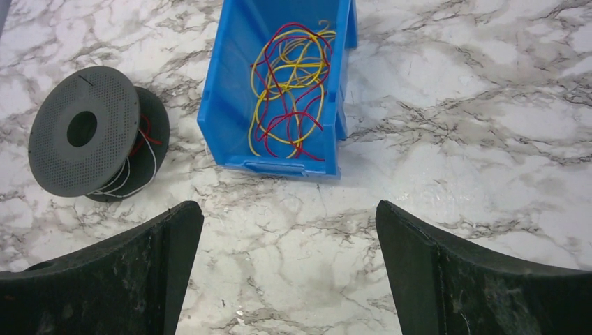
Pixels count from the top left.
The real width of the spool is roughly 205 mm.
